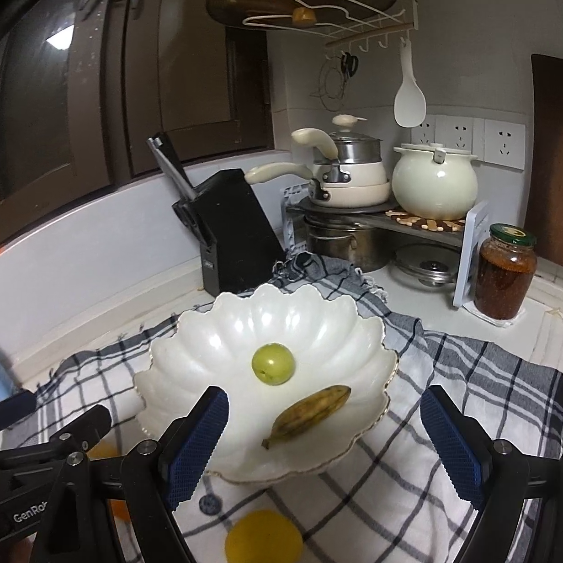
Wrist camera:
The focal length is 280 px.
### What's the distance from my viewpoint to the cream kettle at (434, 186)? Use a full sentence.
Measured from the camera, the cream kettle at (434, 186) is 398 mm away.

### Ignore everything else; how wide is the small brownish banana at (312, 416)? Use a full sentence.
To fit around the small brownish banana at (312, 416), the fingers should spread 30 mm.

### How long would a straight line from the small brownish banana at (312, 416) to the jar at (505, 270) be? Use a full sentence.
The distance separating the small brownish banana at (312, 416) and the jar at (505, 270) is roughly 344 mm.

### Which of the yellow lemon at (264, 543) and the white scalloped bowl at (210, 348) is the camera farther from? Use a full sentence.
Of the yellow lemon at (264, 543) and the white scalloped bowl at (210, 348), the more distant from the viewpoint is the white scalloped bowl.

